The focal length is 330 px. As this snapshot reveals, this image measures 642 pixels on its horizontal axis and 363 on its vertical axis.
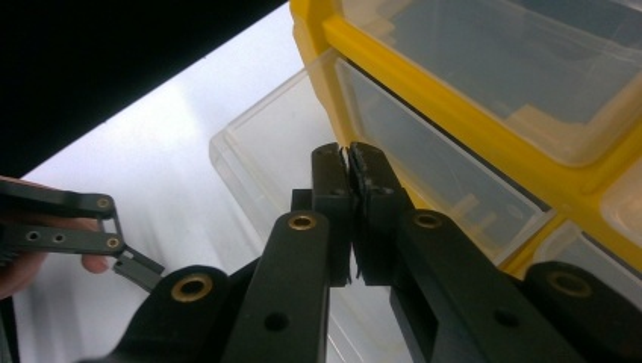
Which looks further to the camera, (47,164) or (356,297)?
(47,164)

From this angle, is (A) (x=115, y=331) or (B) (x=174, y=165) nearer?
(A) (x=115, y=331)

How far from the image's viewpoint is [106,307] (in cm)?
24.6

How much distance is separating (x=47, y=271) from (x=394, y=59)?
32.2 centimetres

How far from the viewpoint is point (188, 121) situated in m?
0.317

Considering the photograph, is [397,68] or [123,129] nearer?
[397,68]

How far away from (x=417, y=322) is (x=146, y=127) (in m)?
0.333

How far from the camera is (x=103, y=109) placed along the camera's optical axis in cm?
41.6

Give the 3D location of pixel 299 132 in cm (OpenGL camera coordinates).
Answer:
(-1.3, 3.1, -20.6)

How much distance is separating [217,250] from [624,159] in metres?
0.232

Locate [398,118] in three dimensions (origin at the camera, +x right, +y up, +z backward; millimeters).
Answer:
(36, 29, -153)

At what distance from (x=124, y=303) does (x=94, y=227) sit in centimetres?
9.4

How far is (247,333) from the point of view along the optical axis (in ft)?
0.159

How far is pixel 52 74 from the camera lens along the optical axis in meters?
0.393

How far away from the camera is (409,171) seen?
0.620 feet

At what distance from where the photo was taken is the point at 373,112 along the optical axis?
0.175m

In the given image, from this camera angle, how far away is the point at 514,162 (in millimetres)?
100

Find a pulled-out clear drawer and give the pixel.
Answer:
[265,152]
